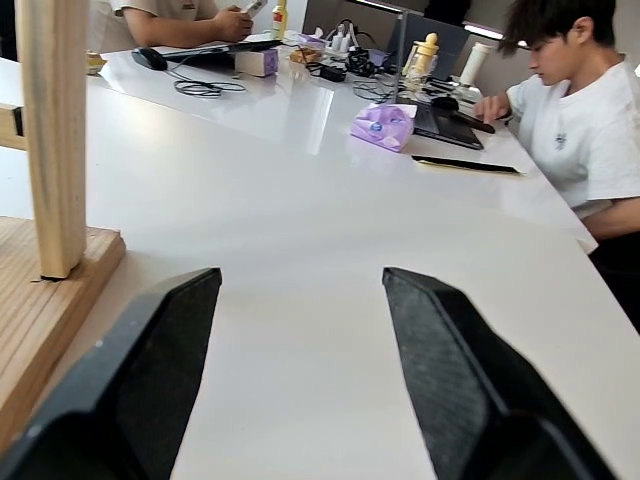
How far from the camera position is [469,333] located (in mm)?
61

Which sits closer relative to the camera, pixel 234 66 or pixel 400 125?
pixel 400 125

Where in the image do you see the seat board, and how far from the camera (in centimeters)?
(50, 290), 20.0 centimeters

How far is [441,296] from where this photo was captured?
0.07 metres

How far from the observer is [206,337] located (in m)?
0.09

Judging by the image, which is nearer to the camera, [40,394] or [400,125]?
[40,394]

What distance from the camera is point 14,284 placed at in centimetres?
19.8

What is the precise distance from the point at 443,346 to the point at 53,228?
23.4cm

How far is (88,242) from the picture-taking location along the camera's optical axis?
0.24m

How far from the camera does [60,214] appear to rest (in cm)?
19.0

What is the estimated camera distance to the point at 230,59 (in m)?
0.81

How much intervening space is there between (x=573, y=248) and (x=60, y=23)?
0.58 metres

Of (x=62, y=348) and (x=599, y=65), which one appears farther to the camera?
(x=599, y=65)

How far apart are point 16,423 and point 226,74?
826mm

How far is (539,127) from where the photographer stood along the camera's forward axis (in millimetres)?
816

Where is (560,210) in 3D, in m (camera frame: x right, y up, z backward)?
(0.439, 0.084, -0.540)

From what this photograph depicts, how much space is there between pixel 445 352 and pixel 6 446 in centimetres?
21.3

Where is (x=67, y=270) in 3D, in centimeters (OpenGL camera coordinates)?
(-17.0, -0.9, -20.9)
